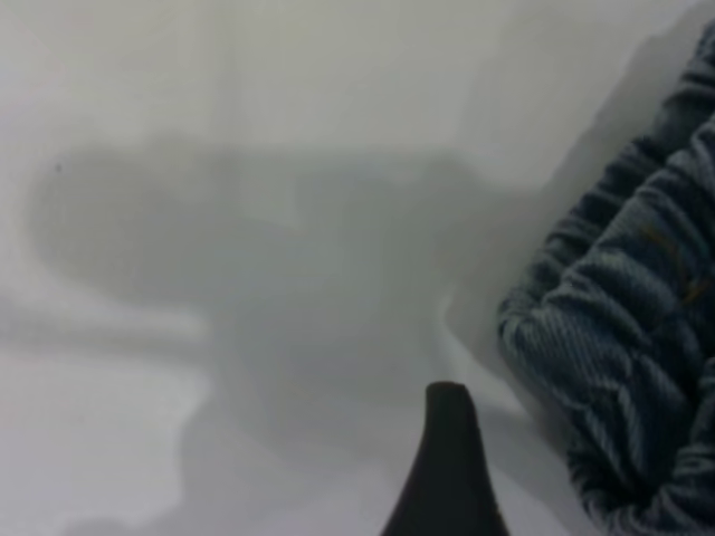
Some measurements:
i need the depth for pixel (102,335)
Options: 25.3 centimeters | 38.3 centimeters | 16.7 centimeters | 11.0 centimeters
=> 11.0 centimeters
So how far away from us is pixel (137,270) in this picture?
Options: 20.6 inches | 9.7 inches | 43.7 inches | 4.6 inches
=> 4.6 inches
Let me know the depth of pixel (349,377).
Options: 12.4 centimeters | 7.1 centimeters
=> 12.4 centimeters
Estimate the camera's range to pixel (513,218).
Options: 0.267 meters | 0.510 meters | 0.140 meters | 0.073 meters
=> 0.140 meters
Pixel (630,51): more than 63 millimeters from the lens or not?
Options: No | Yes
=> Yes
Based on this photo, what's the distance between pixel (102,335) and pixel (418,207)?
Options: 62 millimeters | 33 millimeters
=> 62 millimeters
